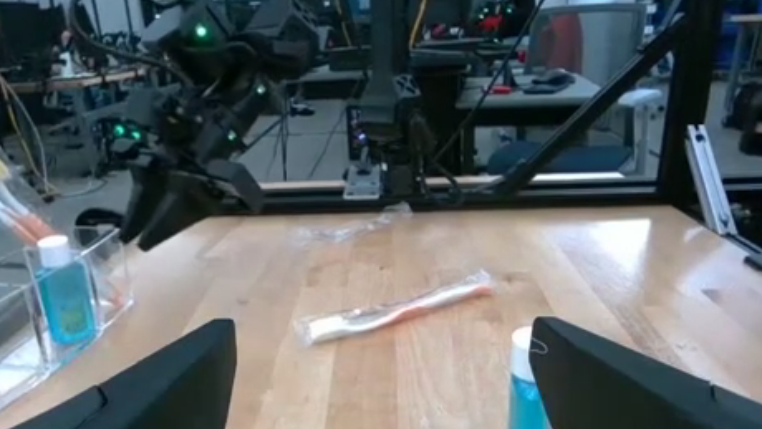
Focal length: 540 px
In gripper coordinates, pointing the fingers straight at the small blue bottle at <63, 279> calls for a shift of 22.6 cm left and 11.9 cm down.
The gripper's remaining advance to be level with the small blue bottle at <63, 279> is 29.6 cm.
